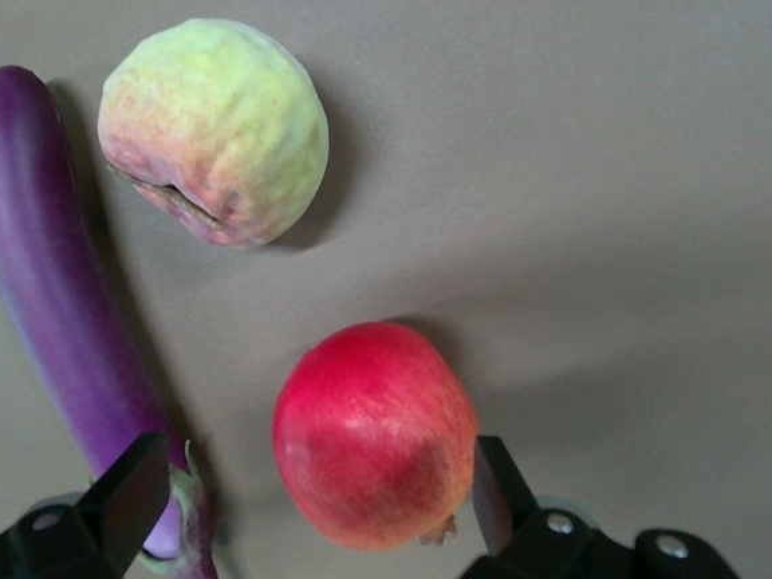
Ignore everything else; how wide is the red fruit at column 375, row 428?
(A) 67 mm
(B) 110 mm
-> (A) 67 mm
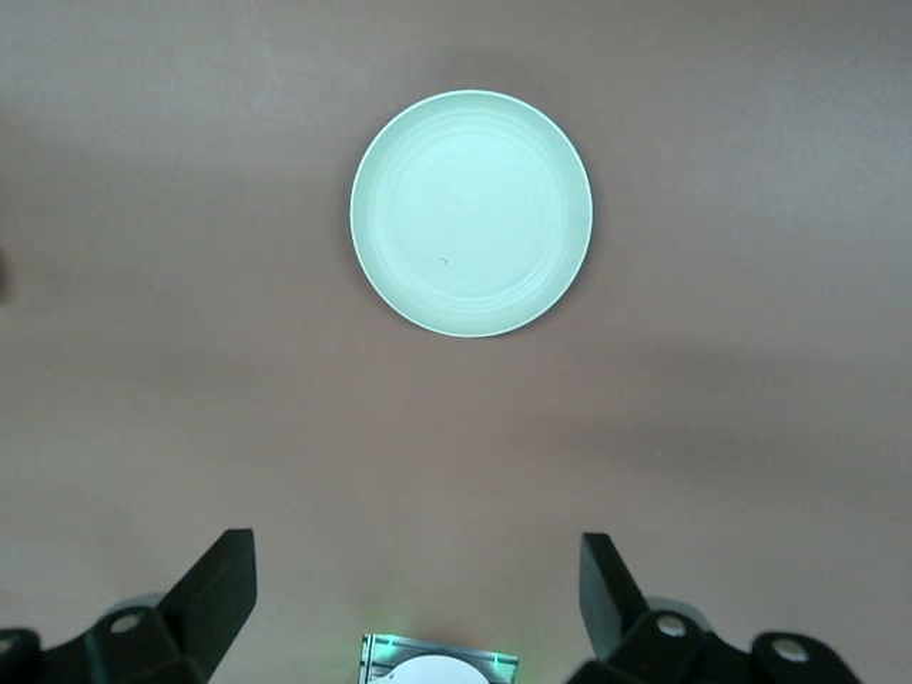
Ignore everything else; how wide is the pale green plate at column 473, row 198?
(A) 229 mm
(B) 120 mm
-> (A) 229 mm
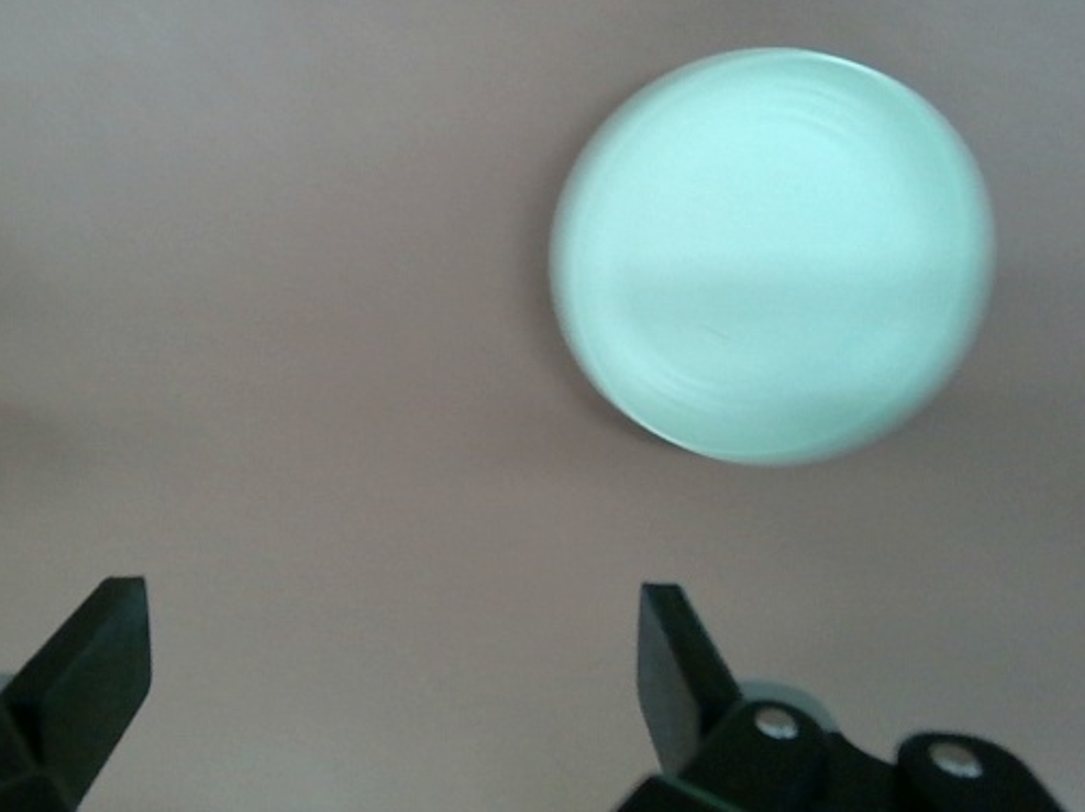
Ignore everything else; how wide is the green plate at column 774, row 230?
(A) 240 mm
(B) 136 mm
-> (A) 240 mm
